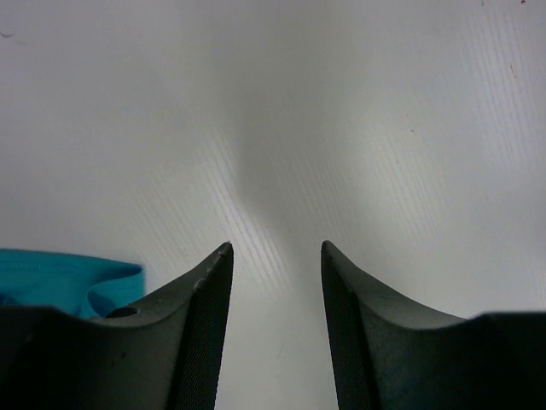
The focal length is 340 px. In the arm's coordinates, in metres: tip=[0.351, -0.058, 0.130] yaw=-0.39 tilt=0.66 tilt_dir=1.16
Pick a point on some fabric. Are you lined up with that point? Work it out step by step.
Fabric: at (86, 286)
Where the gripper would land if lowered vertically: (273, 196)
Error right in the picture ≈ -0.156 m
Error up in the picture ≈ -0.074 m
Picture right, in the arm's axes = (cos(yaw), sin(yaw)) = (cos(-0.39), sin(-0.39)) = (0.925, -0.380)
Picture up, in the arm's axes = (-sin(yaw), cos(yaw)) = (0.380, 0.925)
Move = error right · picture right + error up · picture up = -0.156 · (0.925, -0.380) + (-0.074) · (0.380, 0.925) = (-0.172, -0.009) m
Goal = tip + move = (0.351, -0.058) + (-0.172, -0.009) = (0.179, -0.067) m
Length of the move = √((-0.172)² + (-0.009)²) = 0.172 m
Lined up (within 0.02 m)? 0.172 ≥ 0.02, so no
